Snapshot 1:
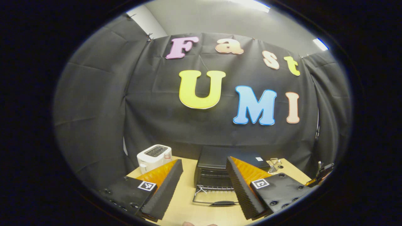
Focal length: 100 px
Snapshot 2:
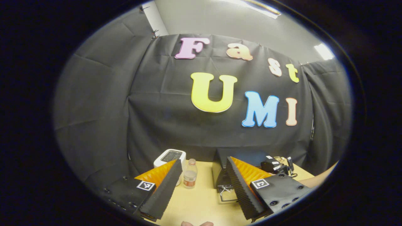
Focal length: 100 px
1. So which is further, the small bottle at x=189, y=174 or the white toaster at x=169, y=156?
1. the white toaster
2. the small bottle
1
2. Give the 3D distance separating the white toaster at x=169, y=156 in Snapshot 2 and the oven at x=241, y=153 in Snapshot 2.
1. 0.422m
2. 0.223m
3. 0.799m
1
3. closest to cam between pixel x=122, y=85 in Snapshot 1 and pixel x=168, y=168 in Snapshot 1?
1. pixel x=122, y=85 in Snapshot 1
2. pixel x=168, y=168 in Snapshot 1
2
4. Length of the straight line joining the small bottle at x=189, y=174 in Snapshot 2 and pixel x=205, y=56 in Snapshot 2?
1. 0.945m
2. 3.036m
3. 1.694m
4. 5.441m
1
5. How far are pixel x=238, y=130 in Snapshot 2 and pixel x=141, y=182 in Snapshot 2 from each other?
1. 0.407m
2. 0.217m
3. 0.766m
3
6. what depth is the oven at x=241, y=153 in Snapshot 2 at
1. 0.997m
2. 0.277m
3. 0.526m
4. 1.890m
3
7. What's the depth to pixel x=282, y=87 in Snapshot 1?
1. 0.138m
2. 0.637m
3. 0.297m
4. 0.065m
2
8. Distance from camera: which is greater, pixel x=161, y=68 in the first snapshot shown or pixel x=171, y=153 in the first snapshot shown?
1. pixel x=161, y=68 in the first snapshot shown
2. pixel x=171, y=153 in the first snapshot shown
1
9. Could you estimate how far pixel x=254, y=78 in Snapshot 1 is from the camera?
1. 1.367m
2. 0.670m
2
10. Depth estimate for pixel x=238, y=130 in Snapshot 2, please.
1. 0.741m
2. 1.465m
1
